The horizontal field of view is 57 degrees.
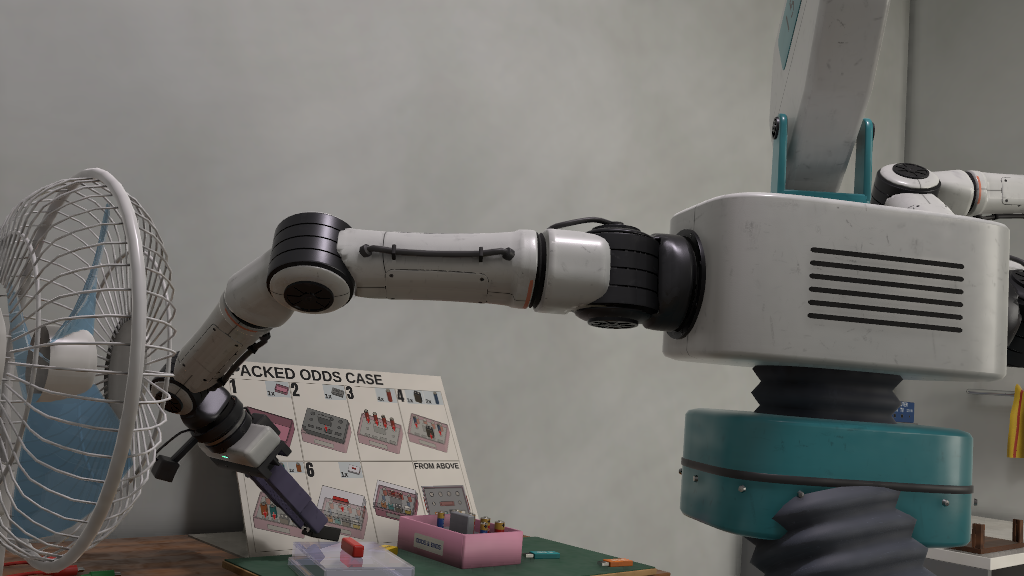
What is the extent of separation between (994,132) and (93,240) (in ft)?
8.472

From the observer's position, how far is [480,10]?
72.36 inches

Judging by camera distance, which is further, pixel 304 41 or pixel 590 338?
pixel 590 338

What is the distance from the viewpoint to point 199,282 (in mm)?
1443

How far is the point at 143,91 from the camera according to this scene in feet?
4.565

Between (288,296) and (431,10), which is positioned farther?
(431,10)

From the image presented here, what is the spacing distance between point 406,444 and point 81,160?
2.143 ft

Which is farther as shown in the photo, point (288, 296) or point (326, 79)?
point (326, 79)

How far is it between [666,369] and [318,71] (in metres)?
1.079

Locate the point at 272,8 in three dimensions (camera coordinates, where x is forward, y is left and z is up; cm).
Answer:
(153.6, 39.3, 45.8)

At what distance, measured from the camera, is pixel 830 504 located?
0.877 meters

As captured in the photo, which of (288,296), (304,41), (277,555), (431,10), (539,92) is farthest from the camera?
(539,92)

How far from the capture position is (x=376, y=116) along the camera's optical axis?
5.475 ft

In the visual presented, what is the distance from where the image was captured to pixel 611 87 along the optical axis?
2.092m

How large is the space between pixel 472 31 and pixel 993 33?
1903mm

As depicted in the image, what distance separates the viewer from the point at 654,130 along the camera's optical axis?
2.190 meters

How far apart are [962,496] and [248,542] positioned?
88.1cm

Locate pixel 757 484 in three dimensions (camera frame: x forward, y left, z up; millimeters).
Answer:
(896, -235, -188)

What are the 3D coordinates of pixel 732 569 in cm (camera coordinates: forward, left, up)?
(236.2, -55.6, -71.0)

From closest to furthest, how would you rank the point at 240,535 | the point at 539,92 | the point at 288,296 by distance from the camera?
the point at 288,296, the point at 240,535, the point at 539,92

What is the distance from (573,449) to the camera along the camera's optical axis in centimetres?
198.7

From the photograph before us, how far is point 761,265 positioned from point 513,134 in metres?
1.060

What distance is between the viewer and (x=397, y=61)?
1702mm
